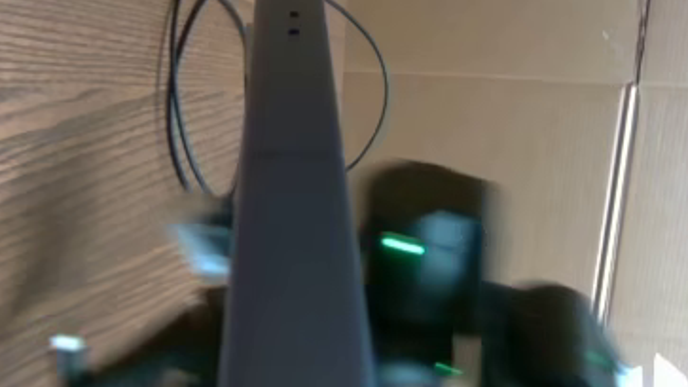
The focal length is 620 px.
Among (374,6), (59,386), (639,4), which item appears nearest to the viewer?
(59,386)

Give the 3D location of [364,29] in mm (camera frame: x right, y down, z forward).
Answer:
(30, -250, 951)

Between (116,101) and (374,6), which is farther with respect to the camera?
(374,6)

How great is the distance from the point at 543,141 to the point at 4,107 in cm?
84.1

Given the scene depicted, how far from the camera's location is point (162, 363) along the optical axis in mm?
291

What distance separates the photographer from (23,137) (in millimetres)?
315

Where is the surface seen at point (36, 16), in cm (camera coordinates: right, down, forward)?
(-16.4, -9.5, 31.8)

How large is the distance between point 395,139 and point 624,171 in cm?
35.5

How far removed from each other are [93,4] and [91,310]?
19.2cm

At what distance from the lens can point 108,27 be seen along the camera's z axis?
1.253 feet

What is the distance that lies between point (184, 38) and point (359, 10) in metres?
0.601

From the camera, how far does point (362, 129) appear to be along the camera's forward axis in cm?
106.7

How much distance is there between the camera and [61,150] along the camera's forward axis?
0.345m

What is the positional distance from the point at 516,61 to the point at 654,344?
492 millimetres

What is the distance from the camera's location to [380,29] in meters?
1.031

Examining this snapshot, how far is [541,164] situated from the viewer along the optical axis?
39.12 inches

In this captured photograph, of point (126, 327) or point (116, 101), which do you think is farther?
point (126, 327)

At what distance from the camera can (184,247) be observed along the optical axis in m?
0.512

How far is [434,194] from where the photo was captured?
0.293 meters

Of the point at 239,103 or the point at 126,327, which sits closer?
the point at 126,327

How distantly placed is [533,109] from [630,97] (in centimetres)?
13.7

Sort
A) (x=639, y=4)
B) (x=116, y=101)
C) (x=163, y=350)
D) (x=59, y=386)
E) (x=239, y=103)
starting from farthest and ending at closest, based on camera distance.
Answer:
(x=639, y=4), (x=239, y=103), (x=116, y=101), (x=59, y=386), (x=163, y=350)

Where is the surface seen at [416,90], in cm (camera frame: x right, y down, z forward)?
(11.6, -16.9, 102.7)
